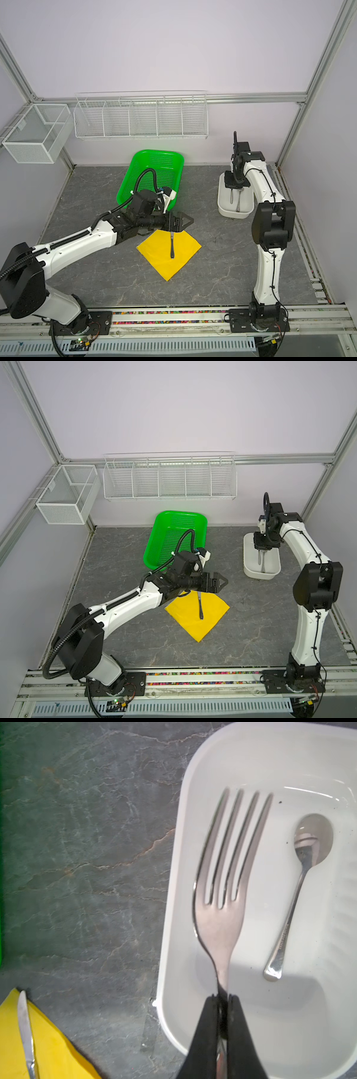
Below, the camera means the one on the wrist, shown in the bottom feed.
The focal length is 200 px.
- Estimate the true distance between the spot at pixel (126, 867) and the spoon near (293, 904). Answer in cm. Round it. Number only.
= 18
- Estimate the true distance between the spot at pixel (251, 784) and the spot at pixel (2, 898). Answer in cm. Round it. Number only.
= 31
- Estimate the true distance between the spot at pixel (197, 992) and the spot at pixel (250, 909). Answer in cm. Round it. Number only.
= 10
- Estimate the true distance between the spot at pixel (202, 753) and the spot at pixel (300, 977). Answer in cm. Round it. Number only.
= 21
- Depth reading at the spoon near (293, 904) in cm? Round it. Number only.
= 18
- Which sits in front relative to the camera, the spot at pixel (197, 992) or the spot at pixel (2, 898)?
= spot at pixel (197, 992)
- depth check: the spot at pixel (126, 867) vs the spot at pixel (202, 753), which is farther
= spot at pixel (126, 867)
